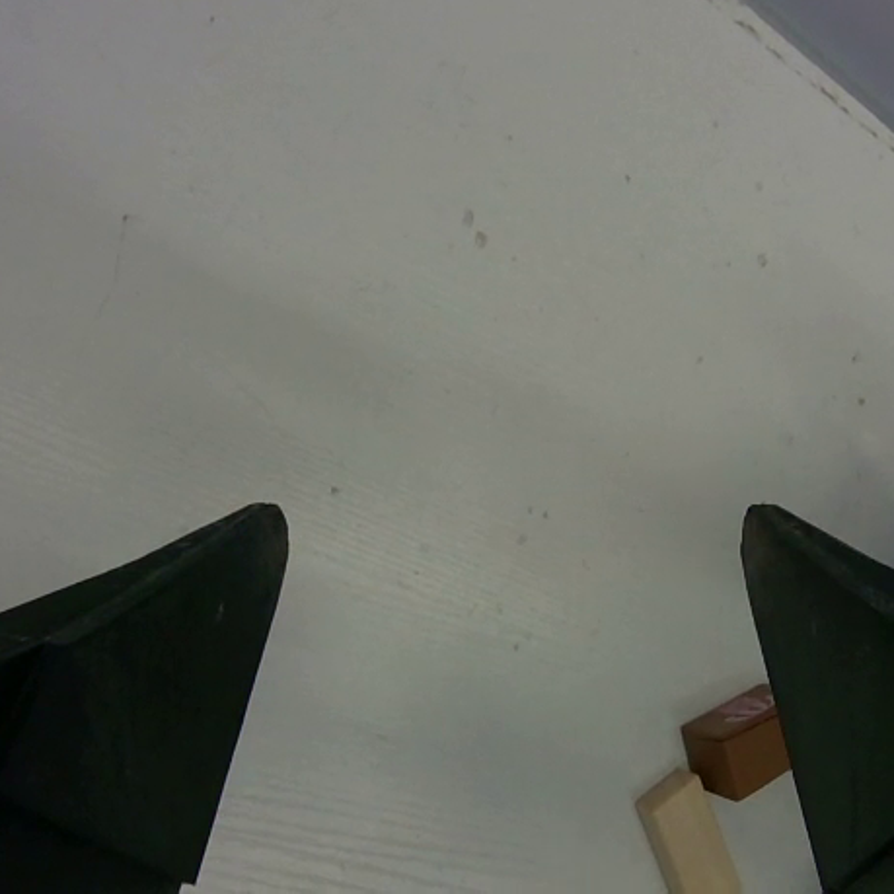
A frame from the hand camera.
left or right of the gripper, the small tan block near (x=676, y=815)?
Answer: right
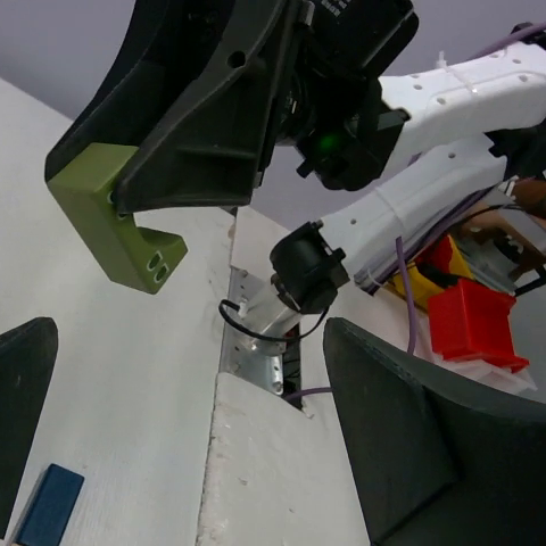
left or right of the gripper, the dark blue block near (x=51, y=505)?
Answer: left
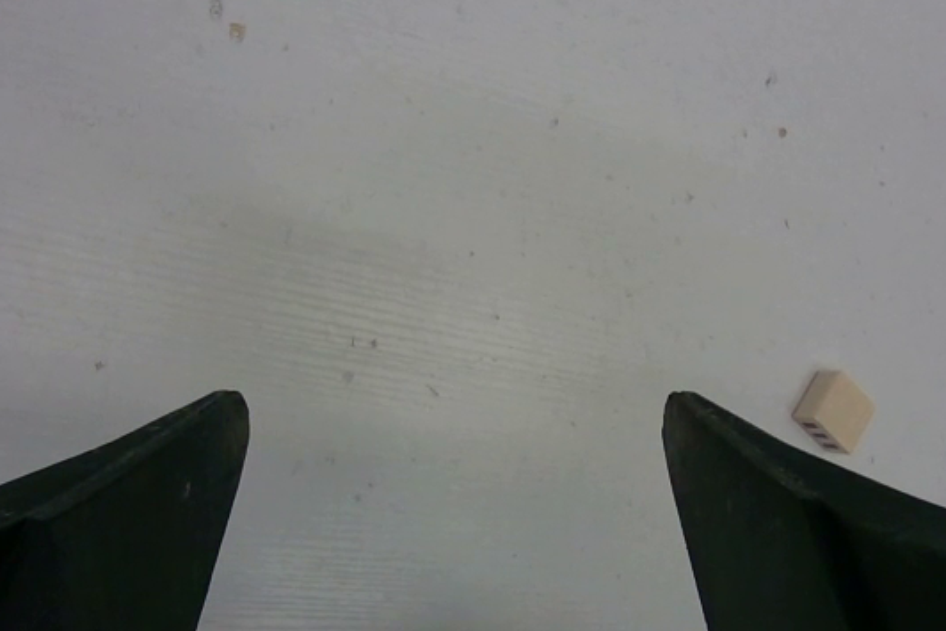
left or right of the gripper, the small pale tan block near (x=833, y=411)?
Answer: right
